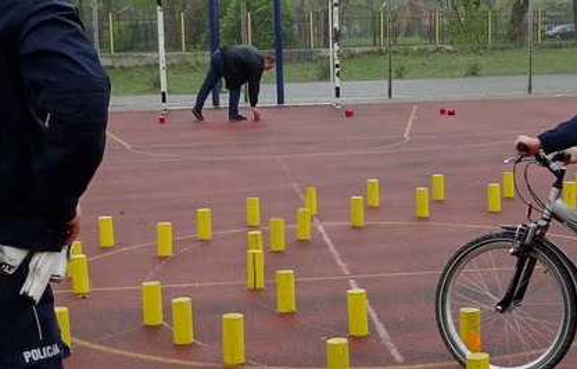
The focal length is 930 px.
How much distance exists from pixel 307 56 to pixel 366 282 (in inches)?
1100

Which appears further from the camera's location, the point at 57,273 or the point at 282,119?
the point at 282,119

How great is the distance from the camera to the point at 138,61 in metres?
32.7

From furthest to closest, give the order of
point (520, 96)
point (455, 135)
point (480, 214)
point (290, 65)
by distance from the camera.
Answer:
1. point (290, 65)
2. point (520, 96)
3. point (455, 135)
4. point (480, 214)

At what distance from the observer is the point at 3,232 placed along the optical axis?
2.67m

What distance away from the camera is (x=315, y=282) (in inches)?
263

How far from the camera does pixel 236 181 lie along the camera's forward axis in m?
11.2

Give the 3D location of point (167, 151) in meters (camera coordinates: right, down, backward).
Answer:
(-1.82, -0.49, -14.06)

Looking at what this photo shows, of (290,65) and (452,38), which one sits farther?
(452,38)

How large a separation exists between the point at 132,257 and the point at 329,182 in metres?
3.86

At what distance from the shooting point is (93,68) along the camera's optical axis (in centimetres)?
264

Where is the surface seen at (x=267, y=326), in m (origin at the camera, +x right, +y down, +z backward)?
(-0.13, 0.86, -5.69)

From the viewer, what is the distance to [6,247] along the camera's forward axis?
266cm

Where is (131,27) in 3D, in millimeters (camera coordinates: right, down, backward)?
(-5745, -5759, -34037)

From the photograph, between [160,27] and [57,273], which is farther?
[160,27]

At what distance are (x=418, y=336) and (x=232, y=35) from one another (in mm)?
28356

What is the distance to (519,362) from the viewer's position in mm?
4867

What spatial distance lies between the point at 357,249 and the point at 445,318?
111 inches

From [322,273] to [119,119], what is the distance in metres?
13.4

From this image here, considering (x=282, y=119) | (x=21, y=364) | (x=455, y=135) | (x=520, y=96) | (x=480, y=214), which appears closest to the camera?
(x=21, y=364)

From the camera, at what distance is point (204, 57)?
1307 inches

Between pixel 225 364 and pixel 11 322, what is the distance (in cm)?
248

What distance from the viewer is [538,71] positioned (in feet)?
112
